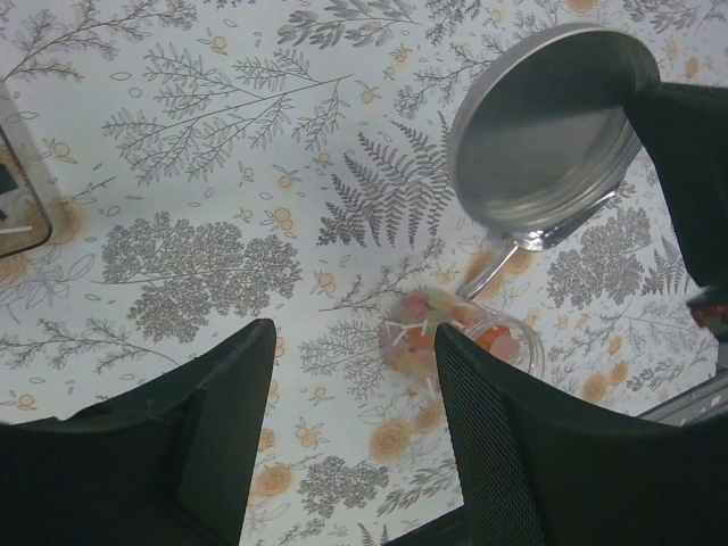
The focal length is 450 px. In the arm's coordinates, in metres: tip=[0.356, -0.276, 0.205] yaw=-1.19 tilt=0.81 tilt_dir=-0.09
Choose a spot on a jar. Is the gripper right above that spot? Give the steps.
Jar: at (407, 330)
Going straight down, the gripper lands at: (240, 260)
Offset right in the image ≈ 0.123 m
Offset up in the image ≈ -0.059 m
Image right, in the arm's axes = (cos(yaw), sin(yaw)) = (cos(-1.19), sin(-1.19)) = (0.372, -0.928)
Image up, in the arm's axes = (-sin(yaw), cos(yaw)) = (0.928, 0.372)
Move = offset right · image right + offset up · image up = 0.123 · (0.372, -0.928) + (-0.059) · (0.928, 0.372) = (-0.009, -0.136) m
Goal = tip + move = (0.356, -0.276) + (-0.009, -0.136) = (0.347, -0.412) m
Distance to move = √((-0.009)² + (-0.136)²) = 0.136 m
Lined up (within 0.02 m)? 0.136 ≥ 0.02, so no
